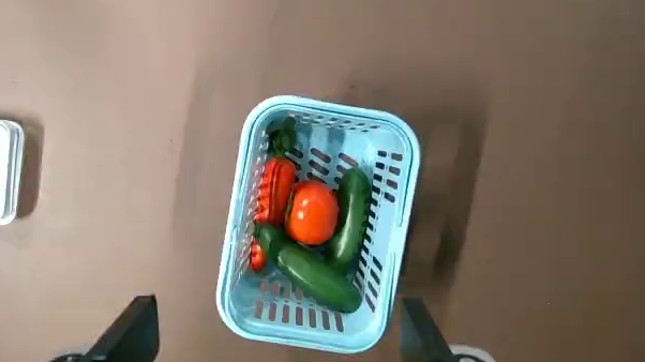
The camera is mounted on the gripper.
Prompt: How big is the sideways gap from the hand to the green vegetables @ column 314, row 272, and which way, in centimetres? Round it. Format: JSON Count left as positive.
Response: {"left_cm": -2}

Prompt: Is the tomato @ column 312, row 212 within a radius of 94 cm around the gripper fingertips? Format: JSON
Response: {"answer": true}

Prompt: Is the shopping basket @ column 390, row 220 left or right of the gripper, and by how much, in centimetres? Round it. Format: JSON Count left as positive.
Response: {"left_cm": -11}

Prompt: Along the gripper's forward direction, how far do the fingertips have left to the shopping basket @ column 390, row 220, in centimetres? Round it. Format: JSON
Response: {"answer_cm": 33}

